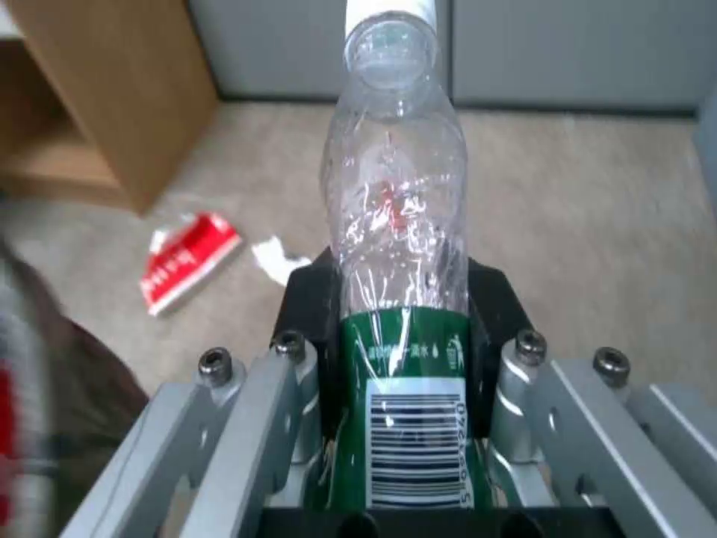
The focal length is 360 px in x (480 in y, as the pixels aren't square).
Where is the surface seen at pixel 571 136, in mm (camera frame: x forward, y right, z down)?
(680, 397, -187)

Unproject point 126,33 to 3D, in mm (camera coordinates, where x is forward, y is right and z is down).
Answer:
(679, -439, -331)

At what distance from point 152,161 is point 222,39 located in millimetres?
267

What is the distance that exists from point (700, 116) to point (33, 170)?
1299 millimetres

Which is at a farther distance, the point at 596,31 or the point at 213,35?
the point at 213,35

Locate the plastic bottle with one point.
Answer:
(400, 247)

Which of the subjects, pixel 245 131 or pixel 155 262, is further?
pixel 245 131

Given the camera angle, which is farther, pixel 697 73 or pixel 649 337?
pixel 697 73

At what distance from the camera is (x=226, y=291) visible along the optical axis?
0.61 metres

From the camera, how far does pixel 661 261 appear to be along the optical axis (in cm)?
51.3

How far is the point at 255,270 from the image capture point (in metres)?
0.63

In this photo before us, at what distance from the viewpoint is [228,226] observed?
0.65m

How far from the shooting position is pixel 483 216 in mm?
614

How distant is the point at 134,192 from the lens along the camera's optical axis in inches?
28.57

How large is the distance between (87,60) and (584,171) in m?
0.87

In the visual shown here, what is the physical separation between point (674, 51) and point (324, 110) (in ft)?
2.13

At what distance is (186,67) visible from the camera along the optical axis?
821 millimetres

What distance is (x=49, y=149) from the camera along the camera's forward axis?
818mm
